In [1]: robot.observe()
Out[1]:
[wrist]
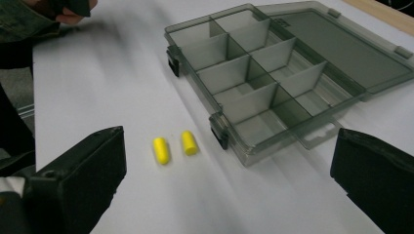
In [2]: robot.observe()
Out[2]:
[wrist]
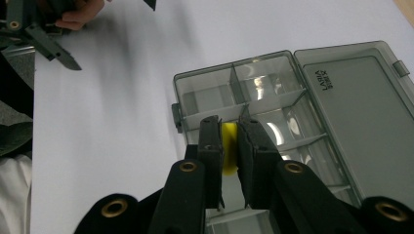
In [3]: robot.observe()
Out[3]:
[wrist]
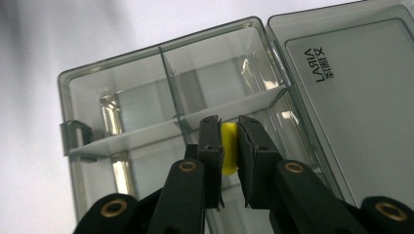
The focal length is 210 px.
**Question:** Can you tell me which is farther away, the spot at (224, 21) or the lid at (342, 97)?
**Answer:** That's the spot at (224, 21).

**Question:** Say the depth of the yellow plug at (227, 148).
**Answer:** Estimated at 4 in.

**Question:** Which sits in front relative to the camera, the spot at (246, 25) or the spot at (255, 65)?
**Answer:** The spot at (246, 25) is nearer.

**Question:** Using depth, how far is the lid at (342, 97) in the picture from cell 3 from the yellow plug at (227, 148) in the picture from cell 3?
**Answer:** About 4 in apart.

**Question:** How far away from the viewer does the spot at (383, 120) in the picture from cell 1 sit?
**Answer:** Roughly 9 in from the viewpoint.

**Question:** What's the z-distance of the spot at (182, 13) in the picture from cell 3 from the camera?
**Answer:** It's about 7 in away.

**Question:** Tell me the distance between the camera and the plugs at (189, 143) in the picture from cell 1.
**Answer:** Looks like 8 in.

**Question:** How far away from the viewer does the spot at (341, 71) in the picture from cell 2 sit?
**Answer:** 10 in from the camera.

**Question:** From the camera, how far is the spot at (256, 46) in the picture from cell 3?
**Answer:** About 6 in.

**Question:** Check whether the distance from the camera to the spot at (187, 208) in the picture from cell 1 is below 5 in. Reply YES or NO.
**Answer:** NO

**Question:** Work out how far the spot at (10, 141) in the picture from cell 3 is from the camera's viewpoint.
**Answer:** Depth: 6 in.

